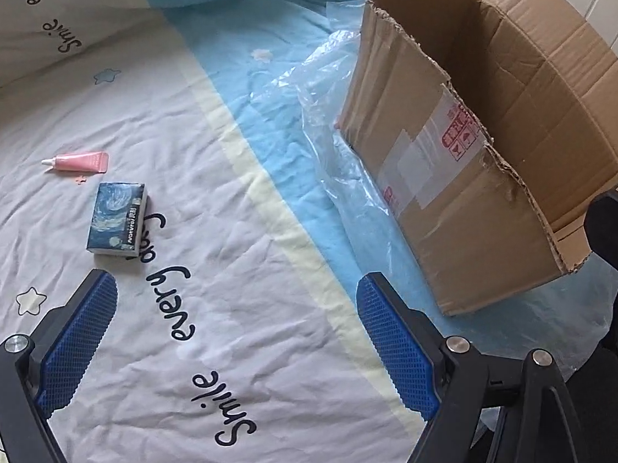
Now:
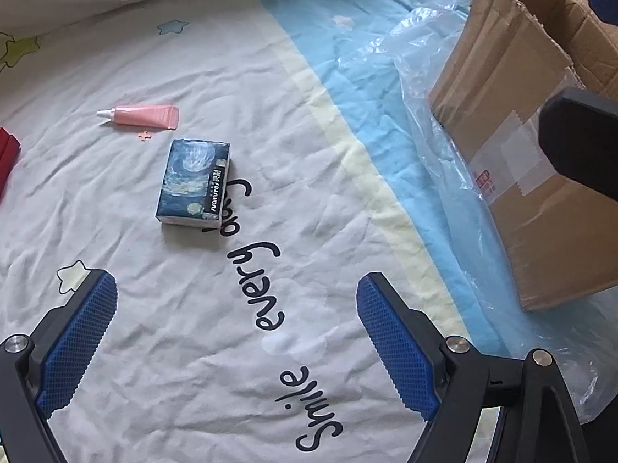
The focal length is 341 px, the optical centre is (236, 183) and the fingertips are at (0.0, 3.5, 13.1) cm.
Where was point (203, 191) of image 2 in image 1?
[121, 226]
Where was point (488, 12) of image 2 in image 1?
[373, 37]
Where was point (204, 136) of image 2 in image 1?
[126, 178]
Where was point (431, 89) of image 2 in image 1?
[340, 113]
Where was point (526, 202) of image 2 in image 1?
[425, 215]
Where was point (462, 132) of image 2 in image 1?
[366, 152]
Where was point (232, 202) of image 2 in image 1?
[150, 233]
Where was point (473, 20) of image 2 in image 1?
[363, 45]
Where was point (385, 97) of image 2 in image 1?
[294, 125]
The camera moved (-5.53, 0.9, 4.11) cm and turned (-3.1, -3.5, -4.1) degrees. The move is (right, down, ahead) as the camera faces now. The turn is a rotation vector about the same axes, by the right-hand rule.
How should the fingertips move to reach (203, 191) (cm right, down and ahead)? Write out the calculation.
In image 1: (121, 226)
Lens distortion: too large to triangulate
Depth by eye: about 22.6 cm
Right of the camera = (x - centre x) * depth / focal length = (203 - 236) * 22.6 / 341 = -2.2 cm
Down from the camera = (y - centre y) * depth / focal length = (191 - 183) * 22.6 / 341 = 0.5 cm
Offset = (right, down, depth) - fingertips = (-2.2, 0.5, 22.6) - (0.0, 3.5, 13.1) = (-2.2, -3.0, 9.5) cm
Is that point where the fingertips would close? no
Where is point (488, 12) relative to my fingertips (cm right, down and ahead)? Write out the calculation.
In image 1: (373, 37)
Lens distortion: too large to triangulate
Depth by eye: about 16.9 cm
Right of the camera: about 17.9 cm
Down from the camera: about -12.2 cm
Offset = (right, down, depth) - fingertips = (17.9, -12.2, 16.9) - (0.0, 3.5, 13.1) = (17.9, -15.7, 3.8) cm
Is that point where the fingertips would close? no
